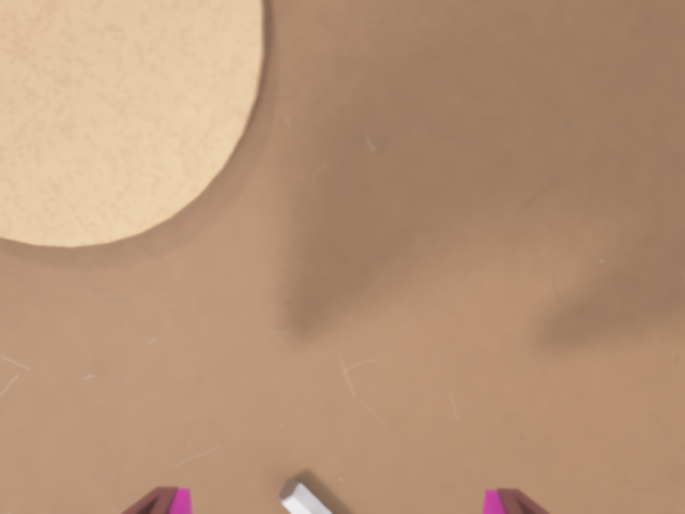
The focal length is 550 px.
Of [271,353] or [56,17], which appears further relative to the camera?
[271,353]

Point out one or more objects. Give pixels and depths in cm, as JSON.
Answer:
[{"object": "coaster", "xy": [119, 110], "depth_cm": 11.8}]

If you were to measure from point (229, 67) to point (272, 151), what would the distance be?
0.066 feet

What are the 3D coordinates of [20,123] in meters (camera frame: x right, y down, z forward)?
(-0.070, -0.029, 0.120)

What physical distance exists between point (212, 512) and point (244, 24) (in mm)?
136

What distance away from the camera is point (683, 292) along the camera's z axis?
134mm

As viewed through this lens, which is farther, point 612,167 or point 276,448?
point 276,448

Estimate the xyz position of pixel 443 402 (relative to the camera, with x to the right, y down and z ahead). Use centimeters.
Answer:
(2.7, 3.9, 14.8)

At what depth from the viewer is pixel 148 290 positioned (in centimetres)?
13.8

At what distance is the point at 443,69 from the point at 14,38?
0.090 meters

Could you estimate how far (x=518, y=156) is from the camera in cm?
12.3

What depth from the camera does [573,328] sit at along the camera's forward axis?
0.454ft

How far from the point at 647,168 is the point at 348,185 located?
67 millimetres

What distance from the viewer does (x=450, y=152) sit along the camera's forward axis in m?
0.123

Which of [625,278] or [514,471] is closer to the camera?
[625,278]

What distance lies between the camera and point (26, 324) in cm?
14.3

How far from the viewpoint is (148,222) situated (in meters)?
0.127

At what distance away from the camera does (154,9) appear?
111mm
